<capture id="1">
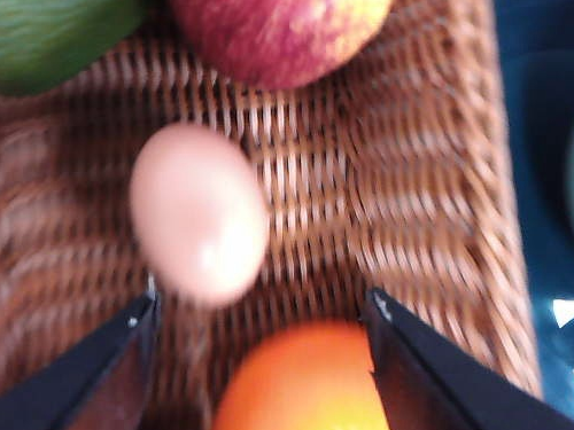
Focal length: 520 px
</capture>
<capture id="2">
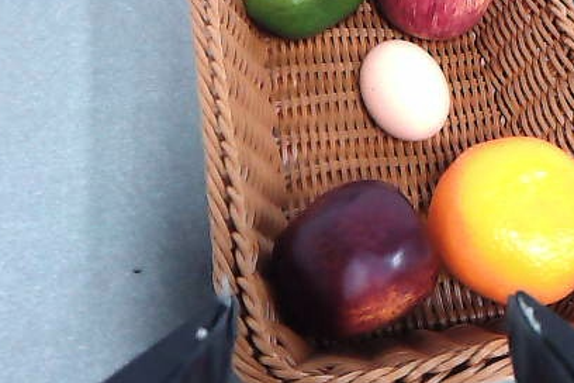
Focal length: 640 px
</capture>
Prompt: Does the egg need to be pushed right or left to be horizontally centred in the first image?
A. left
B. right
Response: B

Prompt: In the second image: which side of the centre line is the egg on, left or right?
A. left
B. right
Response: B

